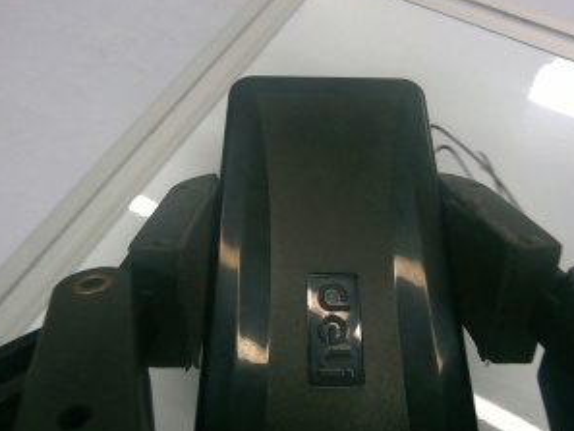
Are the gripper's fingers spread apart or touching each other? The gripper's fingers are spread apart, with an object between them.
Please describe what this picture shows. The picture shows a black, rounded rectangular object marked with a brand name, positioned between two dark gripper fingers above a glossy white surface with a pale frame.
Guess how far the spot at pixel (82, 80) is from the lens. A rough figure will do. 161 mm.
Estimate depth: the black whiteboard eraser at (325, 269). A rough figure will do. 77 mm.
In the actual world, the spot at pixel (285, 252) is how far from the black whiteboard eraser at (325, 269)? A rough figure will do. 8 mm.
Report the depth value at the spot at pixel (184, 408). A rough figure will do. 97 mm.
